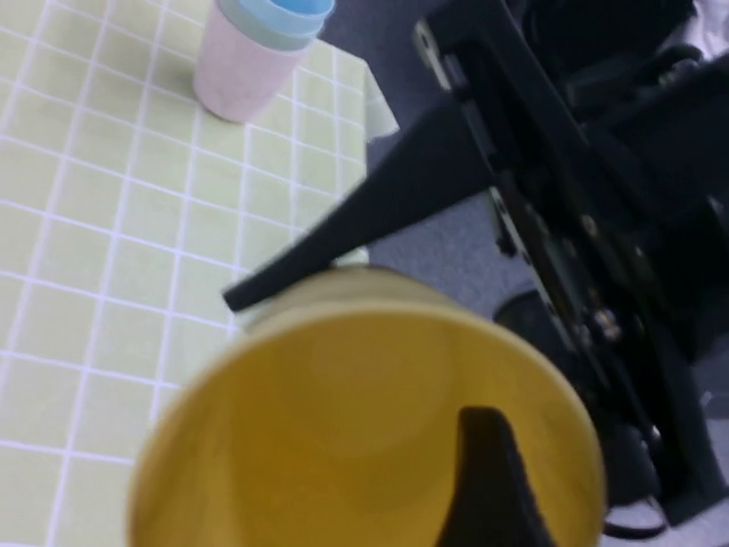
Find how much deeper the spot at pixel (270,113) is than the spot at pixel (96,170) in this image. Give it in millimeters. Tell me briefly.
My estimate is 108 millimetres.
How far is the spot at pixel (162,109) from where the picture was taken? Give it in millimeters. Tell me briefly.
478 millimetres from the camera.
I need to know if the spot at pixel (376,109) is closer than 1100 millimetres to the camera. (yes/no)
Yes.
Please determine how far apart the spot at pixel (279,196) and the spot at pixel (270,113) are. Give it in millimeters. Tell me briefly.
Just about 83 millimetres.
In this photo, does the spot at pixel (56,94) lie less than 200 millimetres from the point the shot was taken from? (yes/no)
No.
